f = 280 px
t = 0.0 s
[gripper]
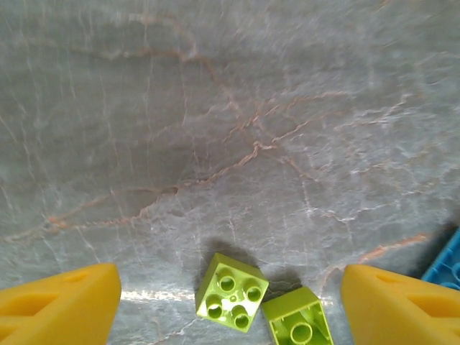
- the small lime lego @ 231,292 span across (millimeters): 35
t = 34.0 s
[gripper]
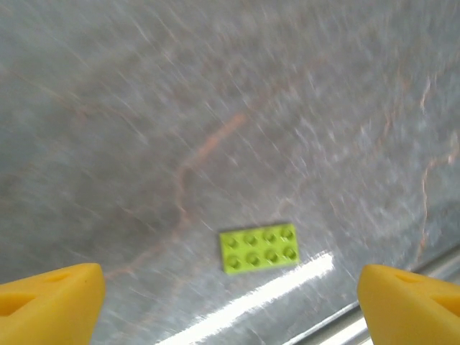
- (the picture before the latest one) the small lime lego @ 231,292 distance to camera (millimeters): 155
